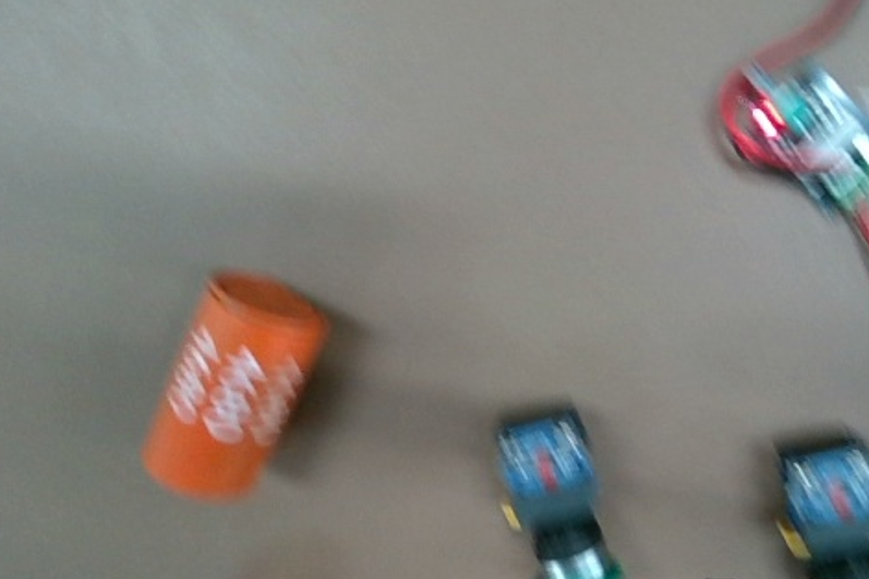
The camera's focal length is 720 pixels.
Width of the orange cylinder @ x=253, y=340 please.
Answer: 4.5 centimetres
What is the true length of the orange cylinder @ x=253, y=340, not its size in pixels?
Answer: 8.9 centimetres
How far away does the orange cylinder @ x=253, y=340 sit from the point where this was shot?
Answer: 26.1 centimetres
